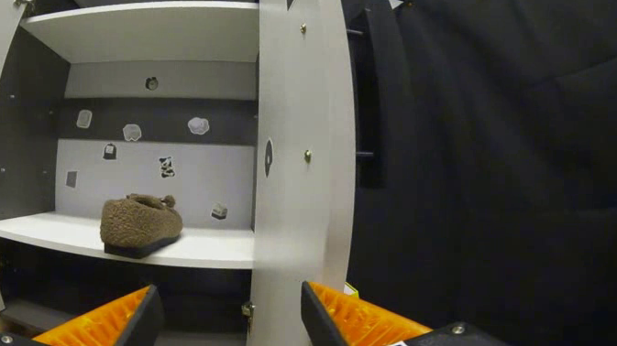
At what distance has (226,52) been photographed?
591 mm

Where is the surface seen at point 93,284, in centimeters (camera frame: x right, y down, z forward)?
(-46.7, 31.5, 50.2)

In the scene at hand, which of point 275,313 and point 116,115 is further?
point 116,115

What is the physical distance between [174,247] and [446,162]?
0.82m

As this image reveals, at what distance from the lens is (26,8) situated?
264 mm

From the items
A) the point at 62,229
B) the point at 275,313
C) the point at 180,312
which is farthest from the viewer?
the point at 180,312

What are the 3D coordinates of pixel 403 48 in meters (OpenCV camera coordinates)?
(0.386, -0.500, 0.974)

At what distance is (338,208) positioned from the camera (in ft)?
0.47

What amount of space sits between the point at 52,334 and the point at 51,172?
0.68 m

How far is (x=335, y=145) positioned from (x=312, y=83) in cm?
5.3

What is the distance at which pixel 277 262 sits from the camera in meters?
0.25

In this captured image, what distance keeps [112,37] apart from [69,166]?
37.7 cm

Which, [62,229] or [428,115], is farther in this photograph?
[428,115]

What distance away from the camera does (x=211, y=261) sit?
386 millimetres

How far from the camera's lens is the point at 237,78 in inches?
26.24

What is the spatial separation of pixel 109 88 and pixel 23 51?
0.26 m

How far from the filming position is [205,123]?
646 mm

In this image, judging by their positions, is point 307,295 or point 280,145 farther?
point 280,145

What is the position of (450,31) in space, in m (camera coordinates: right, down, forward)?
(0.521, -0.503, 0.804)

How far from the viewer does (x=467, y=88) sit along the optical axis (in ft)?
2.58

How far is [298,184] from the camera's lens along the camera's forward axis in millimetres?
198

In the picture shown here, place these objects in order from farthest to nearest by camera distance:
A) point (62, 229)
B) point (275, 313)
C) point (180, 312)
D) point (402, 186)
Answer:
1. point (402, 186)
2. point (180, 312)
3. point (62, 229)
4. point (275, 313)

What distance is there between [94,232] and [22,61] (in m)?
0.42
